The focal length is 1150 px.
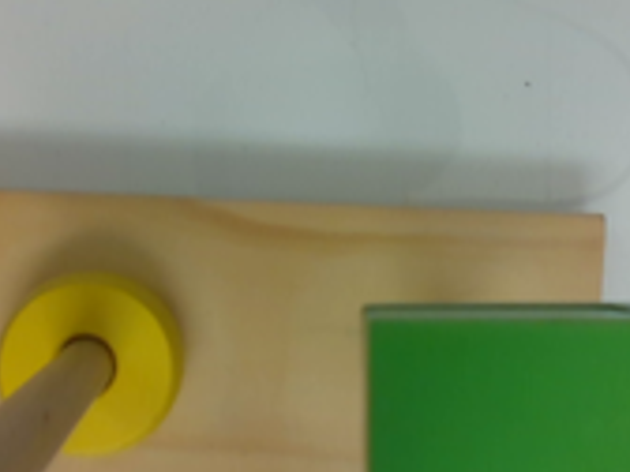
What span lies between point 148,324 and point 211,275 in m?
0.027

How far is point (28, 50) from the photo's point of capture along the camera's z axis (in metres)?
0.326

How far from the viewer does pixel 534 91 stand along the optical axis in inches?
13.10

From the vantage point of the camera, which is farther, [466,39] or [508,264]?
[466,39]

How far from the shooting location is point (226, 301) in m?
0.308

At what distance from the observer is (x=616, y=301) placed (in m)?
0.336

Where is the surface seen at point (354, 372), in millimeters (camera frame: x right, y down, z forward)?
(11, 37, 310)

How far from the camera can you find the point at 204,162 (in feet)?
1.078

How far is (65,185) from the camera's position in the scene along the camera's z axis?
1.072 feet

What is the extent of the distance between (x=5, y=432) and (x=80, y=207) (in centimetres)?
13.4

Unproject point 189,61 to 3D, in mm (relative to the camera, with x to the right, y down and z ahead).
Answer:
(-35, -49, 328)

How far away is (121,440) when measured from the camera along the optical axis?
287mm

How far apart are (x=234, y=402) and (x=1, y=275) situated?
0.229ft

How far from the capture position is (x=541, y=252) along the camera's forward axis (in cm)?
31.0

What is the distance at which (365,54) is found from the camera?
33.0cm

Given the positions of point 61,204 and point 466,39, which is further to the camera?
point 466,39

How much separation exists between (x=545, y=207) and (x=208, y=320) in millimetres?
104

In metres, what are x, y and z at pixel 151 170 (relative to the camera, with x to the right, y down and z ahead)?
(-0.046, -0.019, 0.328)

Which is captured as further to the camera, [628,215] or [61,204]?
[628,215]
